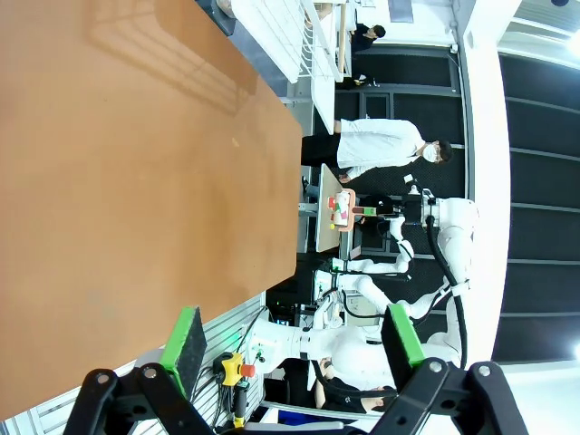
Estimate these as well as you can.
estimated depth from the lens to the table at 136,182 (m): 0.41
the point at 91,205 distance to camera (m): 0.33
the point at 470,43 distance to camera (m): 2.77
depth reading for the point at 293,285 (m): 2.06
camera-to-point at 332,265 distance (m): 2.20
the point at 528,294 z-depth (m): 2.68
